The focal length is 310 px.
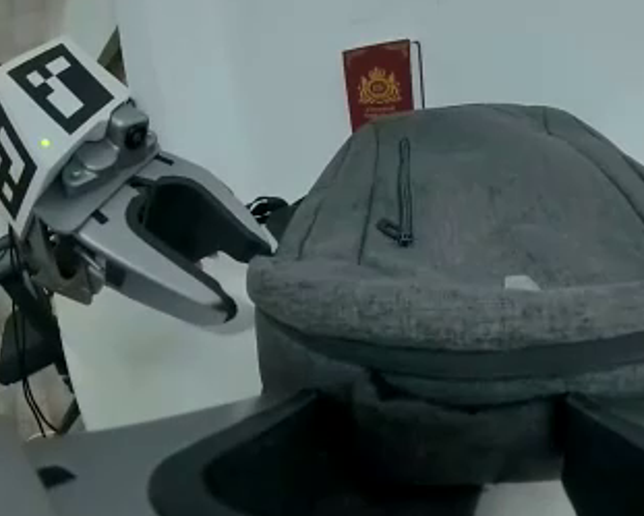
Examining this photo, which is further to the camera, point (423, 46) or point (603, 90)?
point (423, 46)

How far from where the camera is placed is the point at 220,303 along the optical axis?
0.626 feet

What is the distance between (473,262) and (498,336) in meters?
0.07

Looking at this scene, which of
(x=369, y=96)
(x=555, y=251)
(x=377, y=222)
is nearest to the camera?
(x=555, y=251)

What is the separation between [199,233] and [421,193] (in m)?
0.17

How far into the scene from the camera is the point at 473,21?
1.270 ft

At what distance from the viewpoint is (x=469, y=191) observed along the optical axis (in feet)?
0.53

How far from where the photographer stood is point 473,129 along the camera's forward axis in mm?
201

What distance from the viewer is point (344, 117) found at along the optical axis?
0.68m

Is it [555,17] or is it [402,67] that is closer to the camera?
[555,17]

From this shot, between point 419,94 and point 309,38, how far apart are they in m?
0.32

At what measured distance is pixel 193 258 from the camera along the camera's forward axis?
26.3cm

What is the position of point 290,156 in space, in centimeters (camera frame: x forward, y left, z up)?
(87.7, 9.5, 28.0)

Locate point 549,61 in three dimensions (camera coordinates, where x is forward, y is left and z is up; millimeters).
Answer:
(331, -323, 305)

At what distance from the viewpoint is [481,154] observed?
178 mm

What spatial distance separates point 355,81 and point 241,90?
1.587 feet

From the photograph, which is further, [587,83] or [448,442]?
[587,83]

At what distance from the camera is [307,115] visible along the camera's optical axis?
2.484 feet

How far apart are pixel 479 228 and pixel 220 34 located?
105.9cm

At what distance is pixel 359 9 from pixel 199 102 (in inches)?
23.50

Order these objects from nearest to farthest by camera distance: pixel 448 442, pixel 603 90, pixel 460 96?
pixel 448 442, pixel 603 90, pixel 460 96

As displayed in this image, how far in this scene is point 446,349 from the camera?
0.238 ft

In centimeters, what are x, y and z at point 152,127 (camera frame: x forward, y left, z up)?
(101.9, 59.1, 41.6)
